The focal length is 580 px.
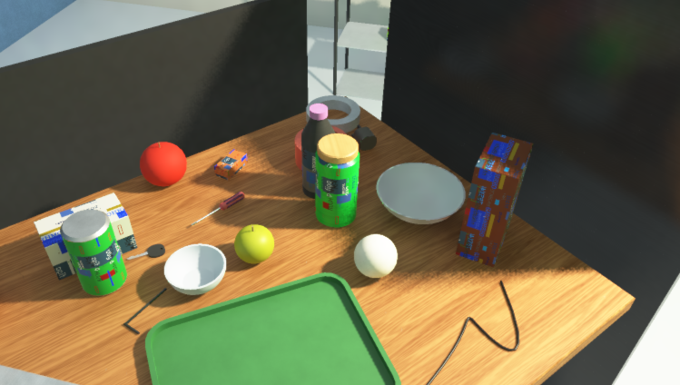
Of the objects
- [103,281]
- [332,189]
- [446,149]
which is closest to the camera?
[103,281]

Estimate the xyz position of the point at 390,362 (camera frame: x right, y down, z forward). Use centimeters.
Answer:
(6.8, 22.7, 77.4)

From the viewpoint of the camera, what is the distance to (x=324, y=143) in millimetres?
911

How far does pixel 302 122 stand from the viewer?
4.026ft

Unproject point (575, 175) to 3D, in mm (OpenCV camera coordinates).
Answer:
(421, -30, 1043)

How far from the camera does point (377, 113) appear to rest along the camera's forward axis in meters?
2.87

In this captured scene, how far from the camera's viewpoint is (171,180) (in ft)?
3.37

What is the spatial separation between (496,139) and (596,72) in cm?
21.4

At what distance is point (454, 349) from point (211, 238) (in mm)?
426

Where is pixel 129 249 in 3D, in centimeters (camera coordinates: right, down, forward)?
(-33.9, 9.1, 93.1)

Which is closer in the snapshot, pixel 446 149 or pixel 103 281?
pixel 103 281

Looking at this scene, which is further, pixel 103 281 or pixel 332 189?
pixel 332 189

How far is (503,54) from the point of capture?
1.07 m

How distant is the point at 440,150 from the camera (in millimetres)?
1314

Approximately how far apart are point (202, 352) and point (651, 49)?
77.2 cm

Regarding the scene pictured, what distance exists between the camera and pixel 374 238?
0.88 m

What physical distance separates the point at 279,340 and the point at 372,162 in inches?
17.38

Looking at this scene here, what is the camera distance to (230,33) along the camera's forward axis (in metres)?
1.23

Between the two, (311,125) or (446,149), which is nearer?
(311,125)

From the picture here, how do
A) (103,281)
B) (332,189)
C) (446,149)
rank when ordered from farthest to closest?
(446,149)
(332,189)
(103,281)

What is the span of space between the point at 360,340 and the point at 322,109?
37.3 cm

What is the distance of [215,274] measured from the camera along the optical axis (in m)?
0.89

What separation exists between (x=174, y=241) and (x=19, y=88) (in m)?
0.40
